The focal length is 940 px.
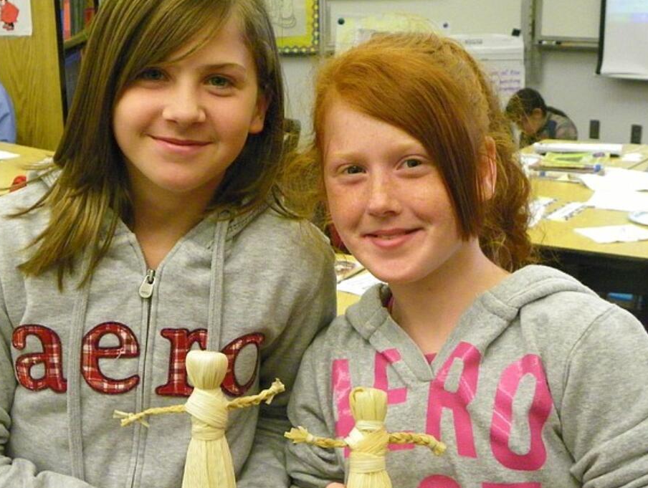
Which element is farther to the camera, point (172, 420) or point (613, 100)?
point (613, 100)

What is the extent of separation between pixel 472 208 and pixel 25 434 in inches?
24.0

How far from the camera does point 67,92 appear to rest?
5764mm

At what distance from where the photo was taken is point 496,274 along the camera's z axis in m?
1.17

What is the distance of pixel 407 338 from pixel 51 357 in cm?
43

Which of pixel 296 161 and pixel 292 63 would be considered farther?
pixel 292 63

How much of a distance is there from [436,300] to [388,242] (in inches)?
4.8

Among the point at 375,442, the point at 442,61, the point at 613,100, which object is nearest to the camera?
the point at 375,442

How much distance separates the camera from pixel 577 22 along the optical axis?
5795 mm

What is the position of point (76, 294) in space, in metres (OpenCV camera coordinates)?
(-0.30, 0.06, 1.14)

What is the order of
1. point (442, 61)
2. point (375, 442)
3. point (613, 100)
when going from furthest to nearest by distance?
point (613, 100) > point (442, 61) > point (375, 442)

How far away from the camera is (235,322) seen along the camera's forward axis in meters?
1.16

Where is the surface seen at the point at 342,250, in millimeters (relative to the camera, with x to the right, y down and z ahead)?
(32, 11, 1665)

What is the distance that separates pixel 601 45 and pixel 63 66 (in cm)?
320

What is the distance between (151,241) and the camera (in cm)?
121

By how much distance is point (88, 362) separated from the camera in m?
1.13

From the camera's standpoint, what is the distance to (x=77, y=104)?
1158mm

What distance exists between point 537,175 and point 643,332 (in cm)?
283

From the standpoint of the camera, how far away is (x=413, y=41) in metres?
1.14

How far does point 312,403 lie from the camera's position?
3.84 feet

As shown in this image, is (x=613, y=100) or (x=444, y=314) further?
(x=613, y=100)

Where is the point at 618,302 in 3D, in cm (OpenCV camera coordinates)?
(123, 24, 397)

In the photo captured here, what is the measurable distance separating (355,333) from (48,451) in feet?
1.33
